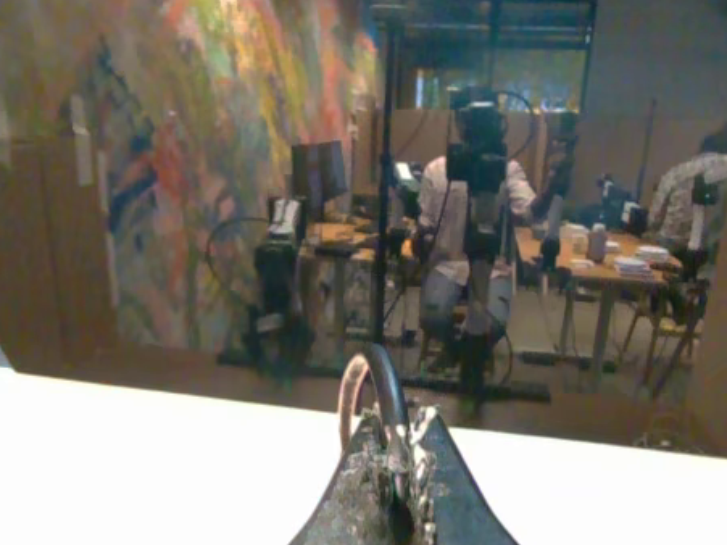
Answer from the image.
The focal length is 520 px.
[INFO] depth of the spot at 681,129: 25.5 inches
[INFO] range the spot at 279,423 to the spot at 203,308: 11.0 inches
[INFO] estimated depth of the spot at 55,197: 28.9 inches
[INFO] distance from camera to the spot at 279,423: 24.2 inches
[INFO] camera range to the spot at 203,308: 32.2 inches
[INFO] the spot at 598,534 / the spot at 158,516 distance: 16.0 inches
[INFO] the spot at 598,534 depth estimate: 17.7 inches
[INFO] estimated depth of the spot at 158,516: 20.0 inches
